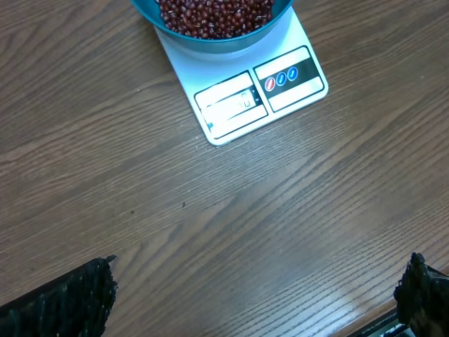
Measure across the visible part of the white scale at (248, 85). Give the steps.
Actual span ~ 15.0 cm
Opposite edges: (184, 89), (304, 33)
Span in pixels = sqrt((304 - 184)**2 + (89 - 33)**2) = 132 px
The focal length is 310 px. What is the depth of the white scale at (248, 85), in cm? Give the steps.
Depth = focal length * actual span / span in pixels = 310 * 15.0 / 132 = 35.2 cm
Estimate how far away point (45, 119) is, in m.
0.342
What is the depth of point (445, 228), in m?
0.363
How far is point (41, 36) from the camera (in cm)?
34.8
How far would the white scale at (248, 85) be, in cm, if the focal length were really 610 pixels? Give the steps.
Depth = focal length * actual span / span in pixels = 610 * 15.0 / 132 = 69.3 cm
